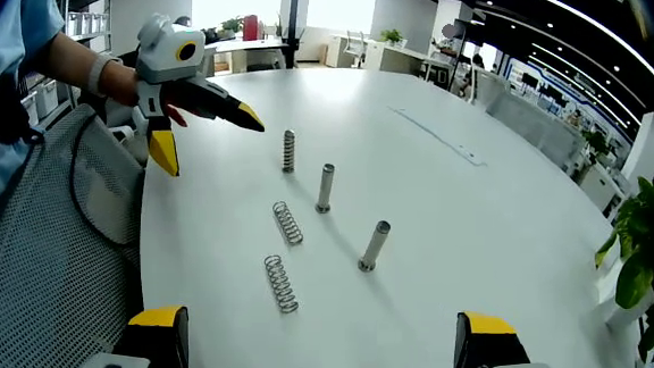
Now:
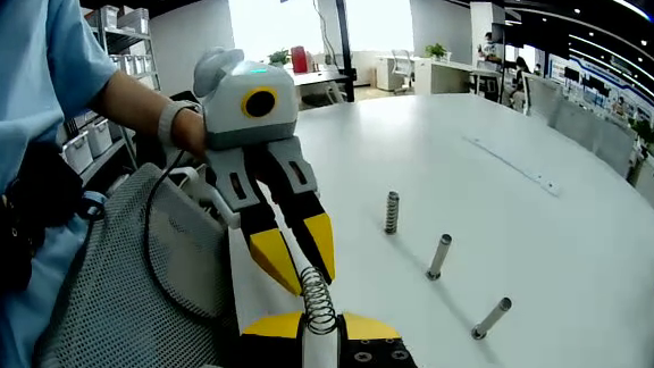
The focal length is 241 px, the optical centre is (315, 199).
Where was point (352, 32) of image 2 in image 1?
[311, 8]
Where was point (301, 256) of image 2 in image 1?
[203, 188]
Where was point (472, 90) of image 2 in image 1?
[421, 77]
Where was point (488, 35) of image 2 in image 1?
[446, 28]
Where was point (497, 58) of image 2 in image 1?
[453, 51]
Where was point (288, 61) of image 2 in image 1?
[240, 30]
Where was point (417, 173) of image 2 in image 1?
[329, 129]
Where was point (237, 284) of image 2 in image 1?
[145, 212]
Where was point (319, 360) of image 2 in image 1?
[203, 278]
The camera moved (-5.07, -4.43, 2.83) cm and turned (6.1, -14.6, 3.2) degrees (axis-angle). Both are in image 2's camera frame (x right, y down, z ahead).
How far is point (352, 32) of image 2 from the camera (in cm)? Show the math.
Match in image 1: (311, 8)
Lens distortion: too large to triangulate
Depth ≈ 383.6 cm
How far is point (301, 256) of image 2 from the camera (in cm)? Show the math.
Match in image 1: (203, 188)
Lens distortion: too large to triangulate
Depth ≈ 28.7 cm
